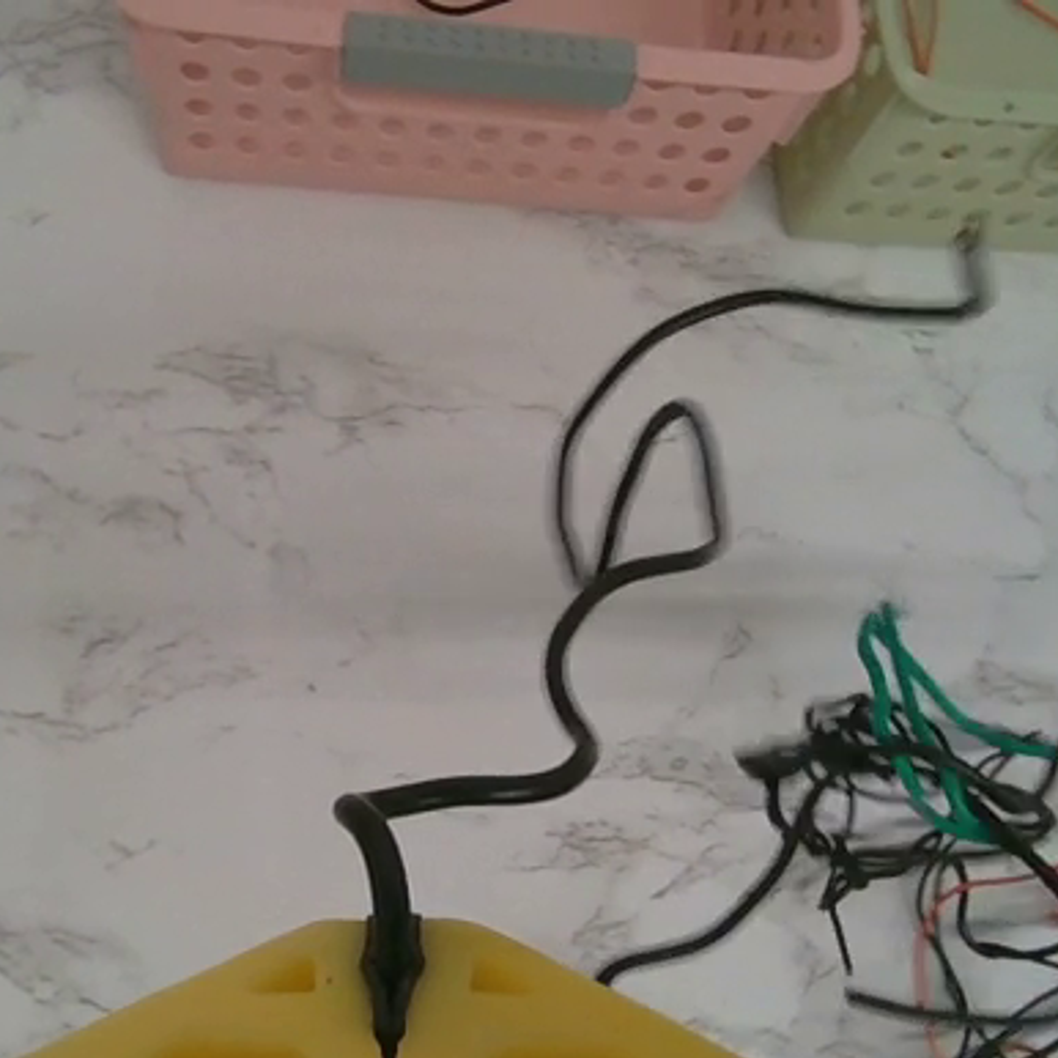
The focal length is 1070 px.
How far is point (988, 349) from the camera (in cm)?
37.5
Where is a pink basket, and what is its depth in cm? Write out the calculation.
Location: (256, 102)
Endpoints: (152, 109), (809, 109)
Apparent span = 809 - 152 = 657 px
True span: about 19.5 cm
Depth = focal length * true span / apparent span = 1070 * 19.5 / 657 = 31.8 cm
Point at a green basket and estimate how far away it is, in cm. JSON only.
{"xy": [999, 138], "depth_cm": 31.5}
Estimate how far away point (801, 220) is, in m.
0.367
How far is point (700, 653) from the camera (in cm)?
33.7
